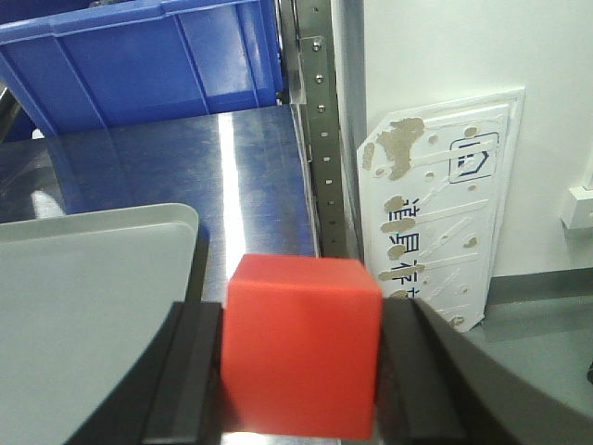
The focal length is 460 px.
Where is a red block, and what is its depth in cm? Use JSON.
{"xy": [303, 314], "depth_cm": 9.3}
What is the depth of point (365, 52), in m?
0.789
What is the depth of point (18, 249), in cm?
41.4
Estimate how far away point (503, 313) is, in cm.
126.7
